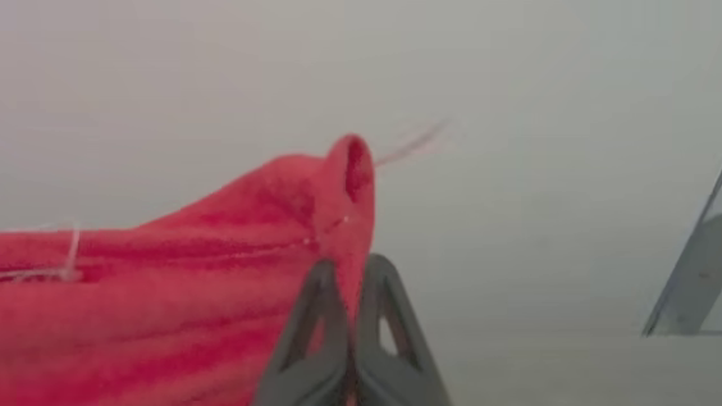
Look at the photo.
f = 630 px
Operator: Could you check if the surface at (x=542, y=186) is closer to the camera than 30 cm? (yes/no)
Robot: no
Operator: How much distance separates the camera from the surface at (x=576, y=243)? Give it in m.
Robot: 0.439 m
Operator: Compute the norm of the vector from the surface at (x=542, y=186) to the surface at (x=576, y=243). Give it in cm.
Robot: 6.1 cm
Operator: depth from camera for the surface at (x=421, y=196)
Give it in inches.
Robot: 15.9 in
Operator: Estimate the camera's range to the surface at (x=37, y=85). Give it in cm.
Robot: 34.1 cm
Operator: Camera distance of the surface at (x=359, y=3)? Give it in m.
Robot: 0.317 m
